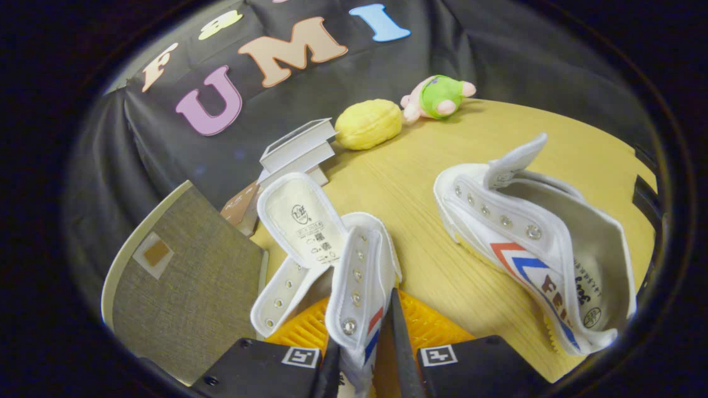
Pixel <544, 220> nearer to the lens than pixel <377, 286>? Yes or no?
Yes.

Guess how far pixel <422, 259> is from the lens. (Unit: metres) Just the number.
0.174

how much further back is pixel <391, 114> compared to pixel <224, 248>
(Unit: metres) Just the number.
0.195

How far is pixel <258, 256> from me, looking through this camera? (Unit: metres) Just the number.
0.281

